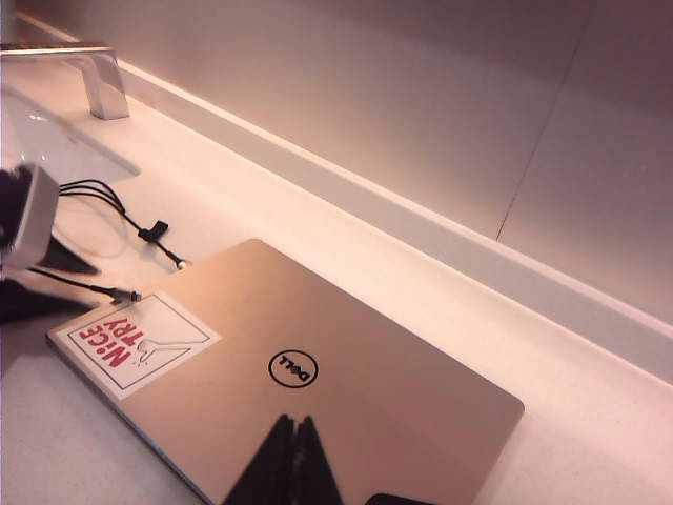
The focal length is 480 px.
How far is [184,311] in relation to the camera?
0.42 meters

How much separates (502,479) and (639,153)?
31.1cm

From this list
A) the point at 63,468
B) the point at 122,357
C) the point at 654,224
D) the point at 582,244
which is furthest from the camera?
the point at 582,244

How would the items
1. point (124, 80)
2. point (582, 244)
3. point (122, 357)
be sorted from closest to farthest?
point (122, 357), point (582, 244), point (124, 80)

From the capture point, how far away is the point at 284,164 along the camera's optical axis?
0.70 metres

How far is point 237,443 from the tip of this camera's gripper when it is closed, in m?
0.25

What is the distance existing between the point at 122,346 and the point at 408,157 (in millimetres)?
381

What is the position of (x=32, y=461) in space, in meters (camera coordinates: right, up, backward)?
(-0.201, -0.136, -0.308)

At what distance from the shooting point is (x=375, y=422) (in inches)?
13.99

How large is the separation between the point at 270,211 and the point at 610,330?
0.42 m

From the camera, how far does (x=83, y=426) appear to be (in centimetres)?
33.5

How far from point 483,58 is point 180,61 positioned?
1.673 feet

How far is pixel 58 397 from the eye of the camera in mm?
350

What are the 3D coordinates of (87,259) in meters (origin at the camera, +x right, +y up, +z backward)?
(-0.257, -0.008, -0.485)

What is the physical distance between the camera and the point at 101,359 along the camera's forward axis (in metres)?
0.36

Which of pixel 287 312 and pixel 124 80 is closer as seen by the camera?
pixel 287 312

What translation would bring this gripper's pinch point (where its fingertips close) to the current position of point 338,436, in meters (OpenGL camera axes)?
(0.006, -0.094, -0.244)

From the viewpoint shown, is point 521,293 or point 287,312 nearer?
point 287,312

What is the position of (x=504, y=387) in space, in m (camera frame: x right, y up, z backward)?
(0.149, -0.126, -0.441)

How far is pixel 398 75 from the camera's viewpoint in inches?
21.78

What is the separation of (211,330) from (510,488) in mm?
262

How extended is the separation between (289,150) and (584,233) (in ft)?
1.30

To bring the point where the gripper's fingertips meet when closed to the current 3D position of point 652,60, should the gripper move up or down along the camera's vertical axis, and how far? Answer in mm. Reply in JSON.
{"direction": "up", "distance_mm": 198}

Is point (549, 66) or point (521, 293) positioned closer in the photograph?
point (549, 66)

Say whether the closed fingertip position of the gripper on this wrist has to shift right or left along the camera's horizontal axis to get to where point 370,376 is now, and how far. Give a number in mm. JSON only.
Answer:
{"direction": "right", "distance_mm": 32}

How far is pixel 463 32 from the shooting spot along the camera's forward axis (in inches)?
19.32

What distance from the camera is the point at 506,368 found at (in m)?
0.46
